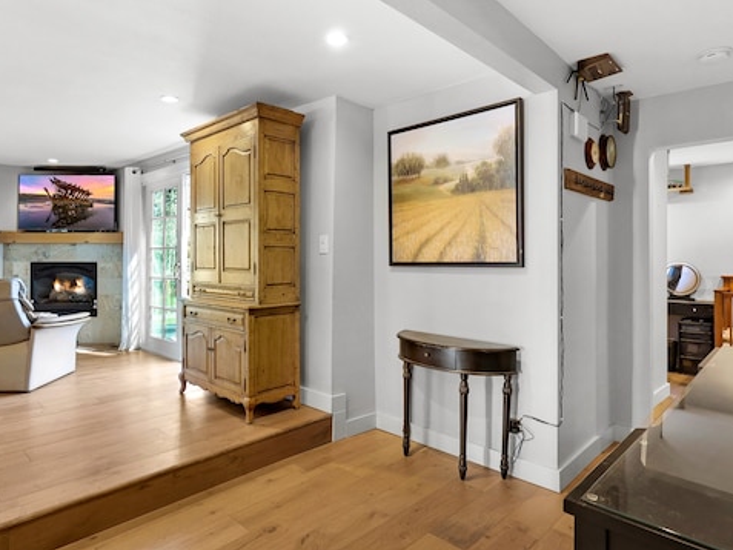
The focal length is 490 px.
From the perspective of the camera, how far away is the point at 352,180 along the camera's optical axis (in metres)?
3.43

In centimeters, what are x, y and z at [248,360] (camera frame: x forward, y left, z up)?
(312, 77, -55)

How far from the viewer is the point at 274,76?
2909 mm

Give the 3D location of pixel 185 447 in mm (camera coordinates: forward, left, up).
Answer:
(2762, 1044, -988)

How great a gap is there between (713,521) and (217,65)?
2859 millimetres

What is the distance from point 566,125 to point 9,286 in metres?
4.13

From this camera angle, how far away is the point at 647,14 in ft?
7.29

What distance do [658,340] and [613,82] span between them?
2.35 metres

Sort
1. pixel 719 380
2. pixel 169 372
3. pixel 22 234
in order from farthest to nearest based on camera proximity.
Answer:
pixel 22 234, pixel 169 372, pixel 719 380

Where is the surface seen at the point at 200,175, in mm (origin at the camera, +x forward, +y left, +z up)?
(3658, 1287, 767)

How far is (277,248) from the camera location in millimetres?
3268

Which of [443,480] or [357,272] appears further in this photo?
[357,272]

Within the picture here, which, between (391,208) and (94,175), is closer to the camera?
(391,208)

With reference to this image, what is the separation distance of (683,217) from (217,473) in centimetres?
608

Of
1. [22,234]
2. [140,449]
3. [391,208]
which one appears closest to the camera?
[140,449]

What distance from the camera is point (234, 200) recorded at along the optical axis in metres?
3.32

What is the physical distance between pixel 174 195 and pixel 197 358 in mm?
2380

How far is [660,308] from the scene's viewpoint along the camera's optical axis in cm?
439

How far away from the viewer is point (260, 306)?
3146mm

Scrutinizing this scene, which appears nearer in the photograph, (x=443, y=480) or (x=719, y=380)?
(x=719, y=380)

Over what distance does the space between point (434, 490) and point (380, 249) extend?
1.61 m

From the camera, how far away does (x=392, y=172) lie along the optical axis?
3432mm

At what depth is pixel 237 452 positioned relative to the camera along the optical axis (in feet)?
9.21
